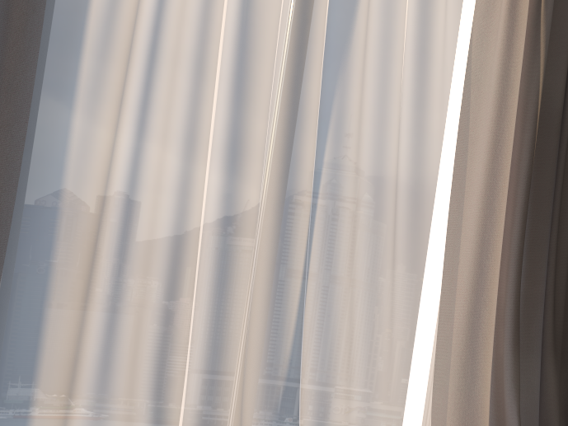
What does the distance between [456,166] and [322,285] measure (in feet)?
2.26

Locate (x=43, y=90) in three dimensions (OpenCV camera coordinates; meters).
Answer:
(-0.66, -0.34, 2.17)

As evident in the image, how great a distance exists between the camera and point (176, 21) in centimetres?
228

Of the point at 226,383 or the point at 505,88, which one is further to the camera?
the point at 505,88

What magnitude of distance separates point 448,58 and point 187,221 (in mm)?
1170

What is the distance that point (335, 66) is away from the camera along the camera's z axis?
255cm

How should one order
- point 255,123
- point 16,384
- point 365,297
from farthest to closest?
1. point 365,297
2. point 255,123
3. point 16,384

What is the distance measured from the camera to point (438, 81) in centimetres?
265

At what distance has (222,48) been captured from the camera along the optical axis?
91.6 inches

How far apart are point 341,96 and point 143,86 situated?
25.9 inches

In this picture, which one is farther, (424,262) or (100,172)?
(424,262)

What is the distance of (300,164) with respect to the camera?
2445mm

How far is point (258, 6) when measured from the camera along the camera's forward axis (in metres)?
2.35

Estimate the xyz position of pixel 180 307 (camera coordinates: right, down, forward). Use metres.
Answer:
(-0.31, 0.29, 2.31)

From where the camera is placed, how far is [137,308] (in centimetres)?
230

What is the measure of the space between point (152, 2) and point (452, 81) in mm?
1119

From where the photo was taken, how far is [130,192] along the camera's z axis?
2.30 metres

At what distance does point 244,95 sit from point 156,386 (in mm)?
948

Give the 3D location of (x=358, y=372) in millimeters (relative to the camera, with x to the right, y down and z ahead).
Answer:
(269, 582, 2648)

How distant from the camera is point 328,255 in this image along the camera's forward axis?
8.40 feet

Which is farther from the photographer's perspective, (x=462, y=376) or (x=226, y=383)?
(x=462, y=376)

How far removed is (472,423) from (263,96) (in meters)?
1.47

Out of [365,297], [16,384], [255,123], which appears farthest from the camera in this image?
[365,297]
